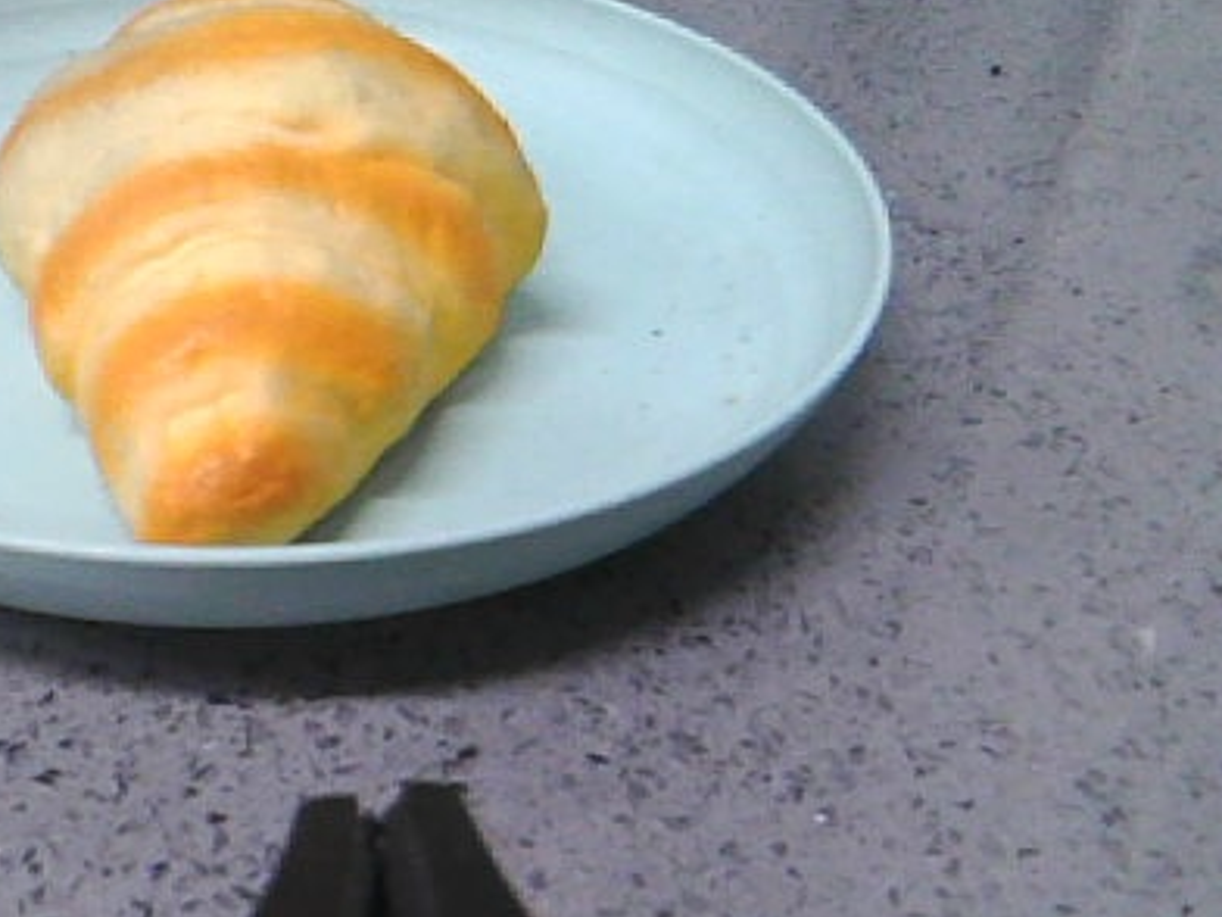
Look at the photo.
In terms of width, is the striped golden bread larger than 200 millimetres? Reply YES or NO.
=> NO.
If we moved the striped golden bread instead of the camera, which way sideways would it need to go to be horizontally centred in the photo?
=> right
